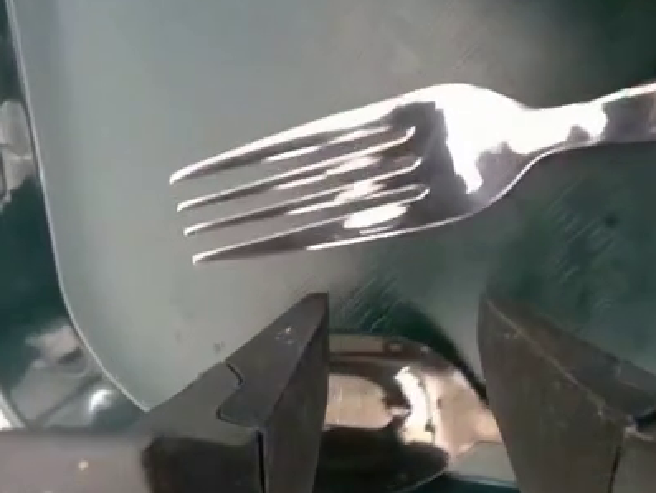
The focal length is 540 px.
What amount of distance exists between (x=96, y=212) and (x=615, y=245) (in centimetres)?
13.1

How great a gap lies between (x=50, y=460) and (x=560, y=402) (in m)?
0.060

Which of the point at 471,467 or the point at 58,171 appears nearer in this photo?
the point at 471,467

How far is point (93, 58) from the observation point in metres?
0.143

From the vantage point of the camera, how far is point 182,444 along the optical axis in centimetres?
4.1

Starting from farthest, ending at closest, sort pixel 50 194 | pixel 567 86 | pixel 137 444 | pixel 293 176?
pixel 50 194 → pixel 293 176 → pixel 567 86 → pixel 137 444

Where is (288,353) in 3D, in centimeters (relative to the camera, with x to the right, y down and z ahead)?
(-0.6, 1.5, 7.8)

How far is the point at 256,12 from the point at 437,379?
0.300ft

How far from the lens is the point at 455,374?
0.371 ft

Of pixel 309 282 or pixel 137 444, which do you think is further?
pixel 309 282

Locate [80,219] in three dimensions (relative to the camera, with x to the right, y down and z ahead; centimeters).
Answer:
(-7.0, -0.8, 15.4)

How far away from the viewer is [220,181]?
13.4 cm

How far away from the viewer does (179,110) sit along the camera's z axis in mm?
135

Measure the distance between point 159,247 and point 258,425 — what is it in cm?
9.6

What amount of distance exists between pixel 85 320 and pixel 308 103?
95 millimetres

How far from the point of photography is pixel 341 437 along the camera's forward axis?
11.5 cm

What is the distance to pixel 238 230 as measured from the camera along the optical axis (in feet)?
0.443

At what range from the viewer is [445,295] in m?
0.117

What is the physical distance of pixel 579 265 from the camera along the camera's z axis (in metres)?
0.105

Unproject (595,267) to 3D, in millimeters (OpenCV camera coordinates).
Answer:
(53, 4, 103)

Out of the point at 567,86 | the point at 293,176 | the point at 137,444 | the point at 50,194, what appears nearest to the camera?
the point at 137,444

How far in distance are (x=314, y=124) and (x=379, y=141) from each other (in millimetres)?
16

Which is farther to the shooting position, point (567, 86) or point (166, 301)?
point (166, 301)
